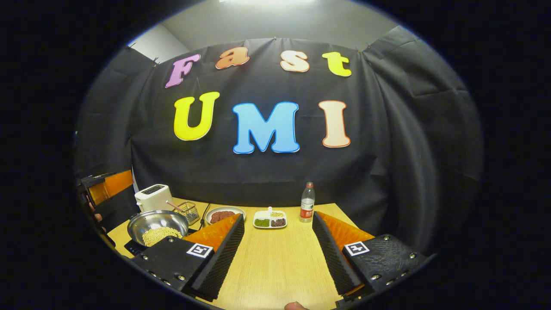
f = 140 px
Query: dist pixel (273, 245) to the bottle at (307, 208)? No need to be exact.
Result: Roughly 24cm.
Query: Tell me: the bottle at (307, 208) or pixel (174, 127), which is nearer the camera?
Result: The nearer one is the bottle at (307, 208).
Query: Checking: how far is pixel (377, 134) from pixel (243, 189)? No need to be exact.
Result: Best guess: 85cm.
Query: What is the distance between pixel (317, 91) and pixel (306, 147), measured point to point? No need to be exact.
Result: Estimated: 38cm.
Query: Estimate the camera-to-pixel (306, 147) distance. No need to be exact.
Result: About 71cm.
